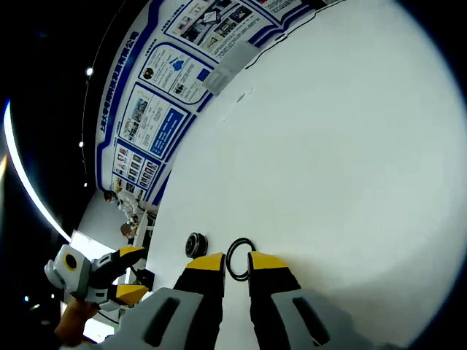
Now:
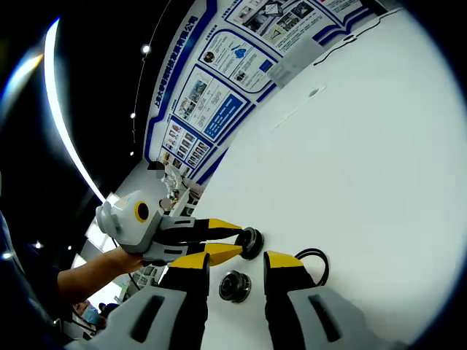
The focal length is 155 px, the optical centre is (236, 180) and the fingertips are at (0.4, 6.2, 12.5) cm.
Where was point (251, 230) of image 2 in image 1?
[194, 234]
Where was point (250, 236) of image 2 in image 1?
[194, 240]
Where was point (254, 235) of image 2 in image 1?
[197, 238]
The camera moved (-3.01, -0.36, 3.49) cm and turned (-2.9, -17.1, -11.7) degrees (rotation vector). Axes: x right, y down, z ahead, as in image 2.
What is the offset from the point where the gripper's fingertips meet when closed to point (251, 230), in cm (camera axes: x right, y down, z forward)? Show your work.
In image 1: (194, 234)
Lens distortion: too large to triangulate
Estimated depth ≈ 19.7 cm
Right of the camera ≈ 2.0 cm
Down from the camera ≈ 6.5 cm
From the fingertips = (right, down, depth) − fingertips = (2.0, 6.5, 19.7) − (0.4, 6.2, 12.5) = (1.6, 0.3, 7.2) cm
Between the fingers? no
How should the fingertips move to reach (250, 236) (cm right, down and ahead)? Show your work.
In image 1: (194, 240)
Lens distortion: too large to triangulate
Estimated depth ≈ 19.0 cm
Right of the camera ≈ 1.8 cm
Down from the camera ≈ 7.2 cm
From the fingertips = (right, down, depth) − fingertips = (1.8, 7.2, 19.0) − (0.4, 6.2, 12.5) = (1.4, 1.0, 6.5) cm
Between the fingers? no
